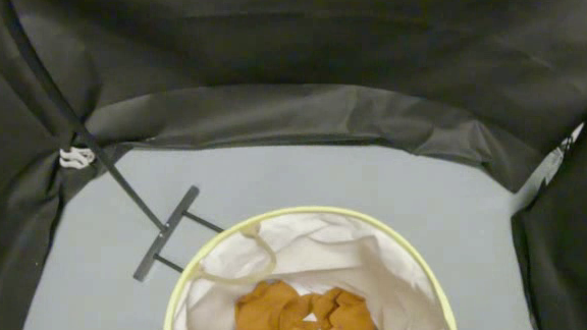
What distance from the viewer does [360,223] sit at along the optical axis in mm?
408

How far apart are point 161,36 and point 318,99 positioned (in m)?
0.46

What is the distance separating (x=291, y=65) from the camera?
2.526ft

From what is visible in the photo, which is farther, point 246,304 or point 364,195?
point 364,195

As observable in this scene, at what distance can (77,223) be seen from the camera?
0.78 meters

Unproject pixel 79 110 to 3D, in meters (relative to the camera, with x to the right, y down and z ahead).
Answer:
(-0.581, -0.212, 0.750)

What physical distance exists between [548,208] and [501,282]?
0.30 metres

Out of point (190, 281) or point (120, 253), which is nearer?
point (190, 281)

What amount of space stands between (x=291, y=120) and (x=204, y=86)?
10.57 inches

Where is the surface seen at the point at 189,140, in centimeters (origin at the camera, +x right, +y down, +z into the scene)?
(-30.5, -9.5, 92.5)

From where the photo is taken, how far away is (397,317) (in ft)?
1.51

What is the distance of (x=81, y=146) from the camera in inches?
31.91

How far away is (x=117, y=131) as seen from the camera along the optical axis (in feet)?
2.84

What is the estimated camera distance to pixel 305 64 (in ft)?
2.52

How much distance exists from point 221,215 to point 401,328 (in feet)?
1.82

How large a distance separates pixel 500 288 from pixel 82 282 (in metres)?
1.20

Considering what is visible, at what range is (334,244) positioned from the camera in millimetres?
453

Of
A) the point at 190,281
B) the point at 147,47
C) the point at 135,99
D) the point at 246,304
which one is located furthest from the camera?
the point at 135,99

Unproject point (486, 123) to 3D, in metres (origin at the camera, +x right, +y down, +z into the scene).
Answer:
(0.598, -0.185, 0.897)

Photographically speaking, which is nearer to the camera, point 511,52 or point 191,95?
point 511,52

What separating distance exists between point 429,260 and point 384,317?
0.35 meters

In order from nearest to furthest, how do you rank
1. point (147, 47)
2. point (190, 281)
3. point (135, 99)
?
1. point (190, 281)
2. point (147, 47)
3. point (135, 99)

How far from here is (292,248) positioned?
446 mm
